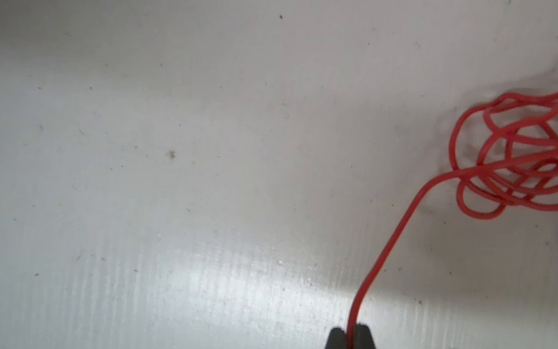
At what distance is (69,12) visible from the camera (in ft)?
0.602

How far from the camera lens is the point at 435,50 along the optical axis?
0.415 feet

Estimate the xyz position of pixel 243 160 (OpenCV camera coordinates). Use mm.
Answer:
(-16, -7, 158)

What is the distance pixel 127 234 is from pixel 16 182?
0.067m

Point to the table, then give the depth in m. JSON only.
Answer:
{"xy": [143, 191], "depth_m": 0.175}

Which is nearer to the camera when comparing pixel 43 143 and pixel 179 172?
pixel 179 172

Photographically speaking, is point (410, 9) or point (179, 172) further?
point (179, 172)

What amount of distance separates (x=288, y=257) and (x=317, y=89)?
0.260ft

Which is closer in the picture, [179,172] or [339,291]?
[339,291]

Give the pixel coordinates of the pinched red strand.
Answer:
[393,237]

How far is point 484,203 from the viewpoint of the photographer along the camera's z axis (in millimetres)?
122

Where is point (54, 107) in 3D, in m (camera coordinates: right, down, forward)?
(-0.113, -0.033, 0.188)

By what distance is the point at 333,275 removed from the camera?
0.478ft

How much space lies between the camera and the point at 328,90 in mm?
143

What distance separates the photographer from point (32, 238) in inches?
7.71

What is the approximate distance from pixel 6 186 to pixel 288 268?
159 millimetres

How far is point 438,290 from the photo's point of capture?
0.427 feet

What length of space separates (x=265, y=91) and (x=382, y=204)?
0.078m

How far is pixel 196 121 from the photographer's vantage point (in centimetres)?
16.5
